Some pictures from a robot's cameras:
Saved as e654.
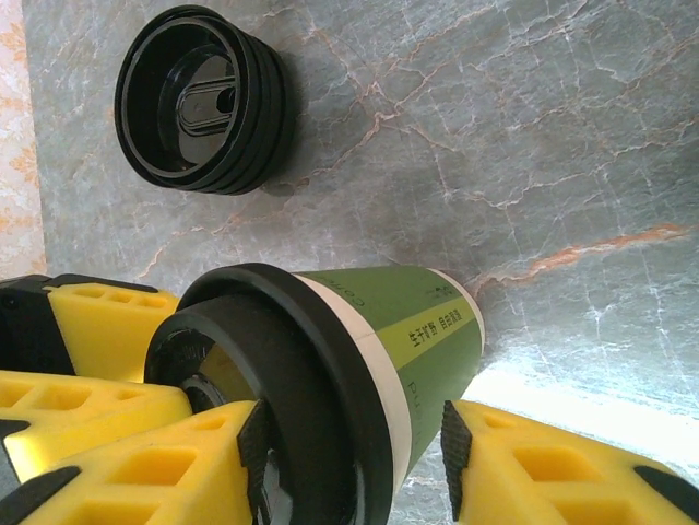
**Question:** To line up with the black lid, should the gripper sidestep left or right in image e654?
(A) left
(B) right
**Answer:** (A)

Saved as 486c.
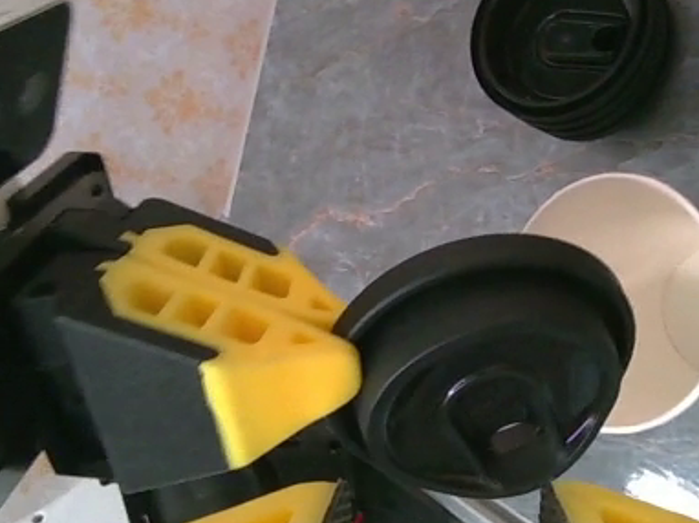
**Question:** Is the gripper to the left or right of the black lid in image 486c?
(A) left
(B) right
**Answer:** (A)

